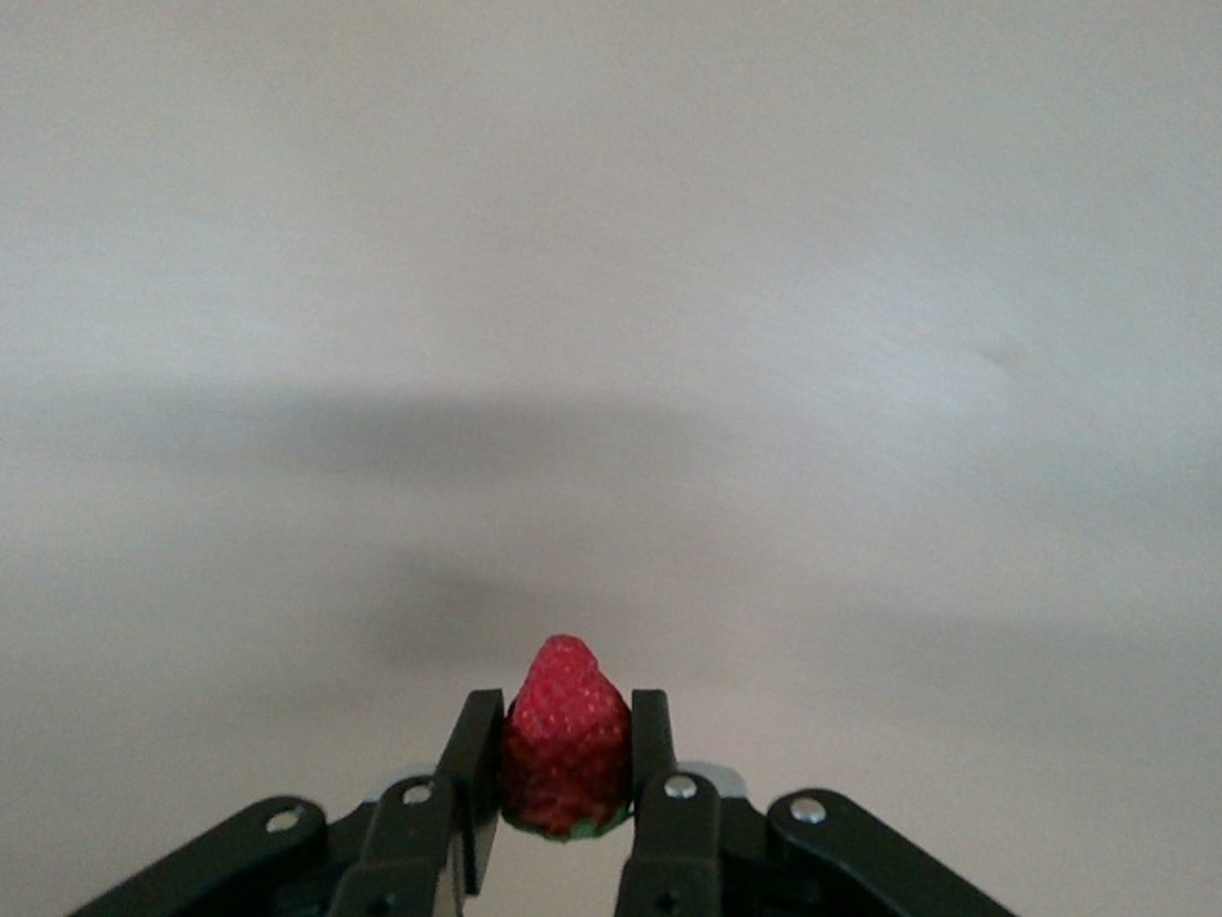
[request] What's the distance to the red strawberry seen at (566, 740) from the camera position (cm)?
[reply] Looking through the camera, the red strawberry seen at (566, 740) is about 14 centimetres away.
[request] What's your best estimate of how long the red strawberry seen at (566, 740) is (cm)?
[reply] Measured end to end, the red strawberry seen at (566, 740) is approximately 4 centimetres.
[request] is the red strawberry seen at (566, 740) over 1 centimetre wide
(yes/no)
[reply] Yes.
